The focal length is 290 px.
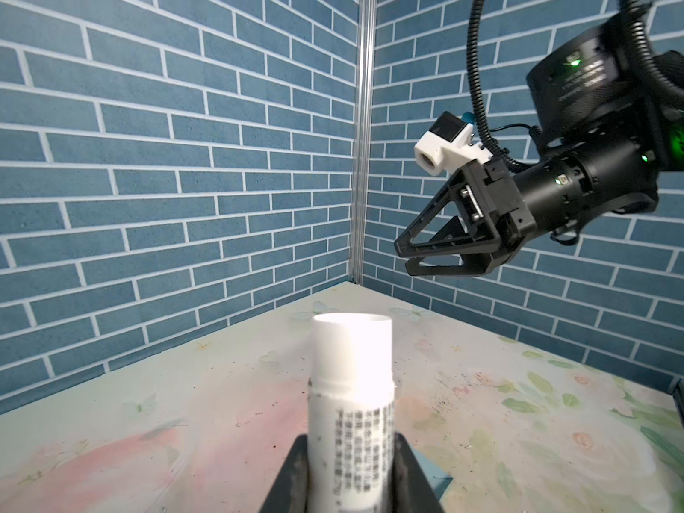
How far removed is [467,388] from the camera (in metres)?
0.448

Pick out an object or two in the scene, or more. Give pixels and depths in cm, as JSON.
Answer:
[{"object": "upright white tube", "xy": [350, 400], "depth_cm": 7.1}]

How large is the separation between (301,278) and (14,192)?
518 millimetres

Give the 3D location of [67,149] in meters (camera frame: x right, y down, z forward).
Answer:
(-0.373, -0.135, 0.411)

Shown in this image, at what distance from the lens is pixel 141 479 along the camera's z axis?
0.302m

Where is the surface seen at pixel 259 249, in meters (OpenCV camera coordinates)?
(-0.187, -0.010, 0.660)

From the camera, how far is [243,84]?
57.0 cm

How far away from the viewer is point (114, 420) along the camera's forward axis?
37.5 cm

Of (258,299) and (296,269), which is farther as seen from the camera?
(296,269)

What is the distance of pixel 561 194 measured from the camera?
233mm

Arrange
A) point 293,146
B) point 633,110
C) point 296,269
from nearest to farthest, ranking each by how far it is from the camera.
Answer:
1. point 633,110
2. point 293,146
3. point 296,269

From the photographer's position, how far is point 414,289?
2.663 feet

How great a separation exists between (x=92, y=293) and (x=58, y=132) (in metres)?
0.213

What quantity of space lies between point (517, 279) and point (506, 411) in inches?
12.39

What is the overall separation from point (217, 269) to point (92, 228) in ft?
0.671

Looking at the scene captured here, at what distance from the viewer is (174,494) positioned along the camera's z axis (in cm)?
28.7

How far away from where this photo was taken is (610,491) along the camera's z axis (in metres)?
0.298

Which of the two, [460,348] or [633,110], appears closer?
[633,110]
